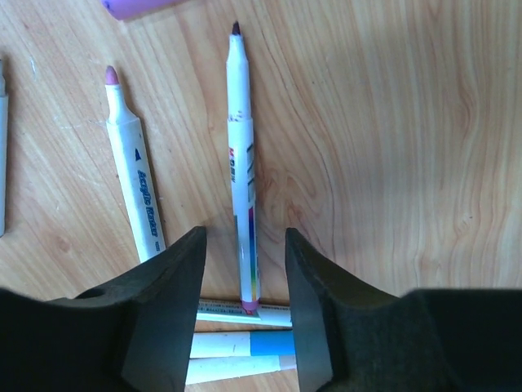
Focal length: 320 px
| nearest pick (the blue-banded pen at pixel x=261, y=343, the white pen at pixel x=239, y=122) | The white pen. |
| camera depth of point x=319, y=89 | 12 cm. |
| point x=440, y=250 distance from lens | 16 cm. |
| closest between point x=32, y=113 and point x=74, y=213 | Point x=32, y=113. |
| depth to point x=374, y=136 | 13 cm. |
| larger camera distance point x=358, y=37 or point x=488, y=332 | Point x=358, y=37. |
